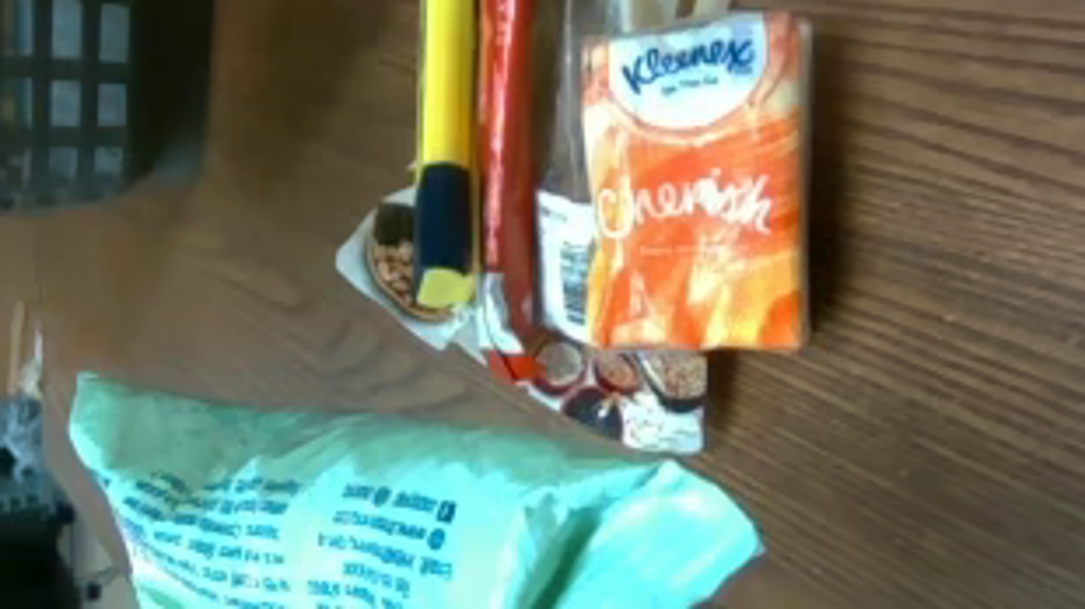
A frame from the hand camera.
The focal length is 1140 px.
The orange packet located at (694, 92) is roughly 4.7 cm across.
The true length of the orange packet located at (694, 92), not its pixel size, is 7.3 cm.
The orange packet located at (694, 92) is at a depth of 25.5 cm.
